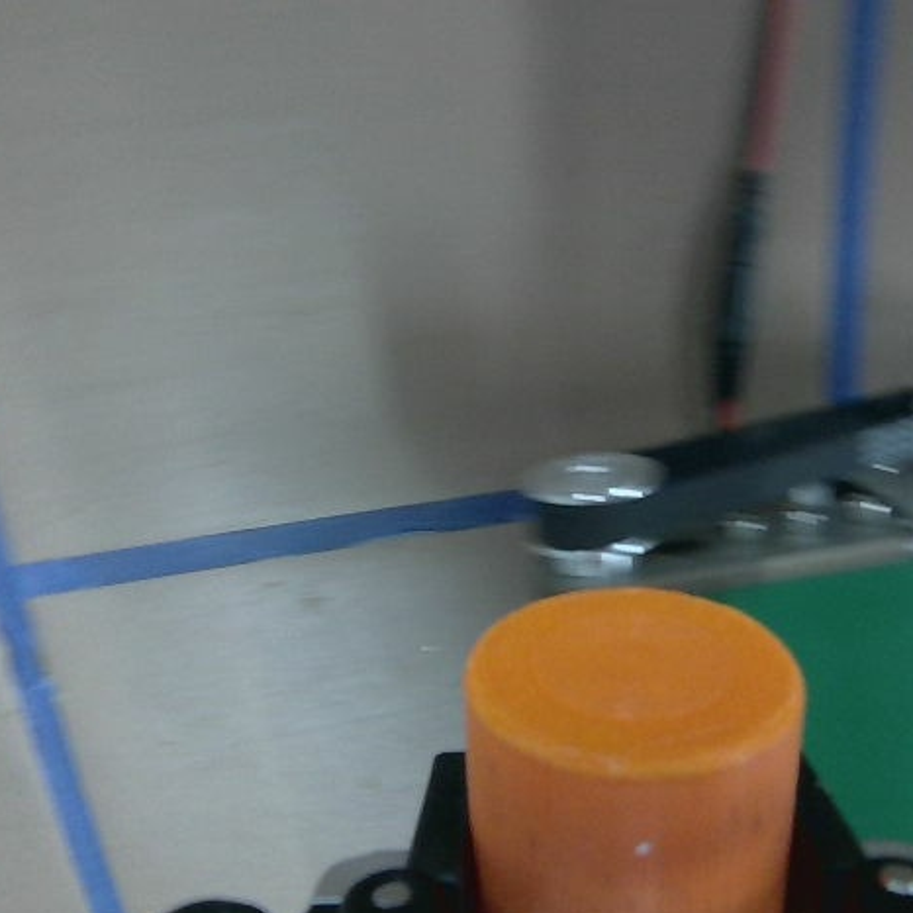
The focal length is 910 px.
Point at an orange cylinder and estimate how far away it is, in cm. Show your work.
Pixel: (637, 714)
Edge pixels: (469, 764), (796, 764)
Apparent span = 796 - 469 = 327 px
Real span ~ 4.3 cm
Distance = focal length * real span / apparent span = 910 * 4.3 / 327 = 12.0 cm
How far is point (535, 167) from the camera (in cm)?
23.4
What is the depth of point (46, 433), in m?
0.239
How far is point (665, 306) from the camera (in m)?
0.250
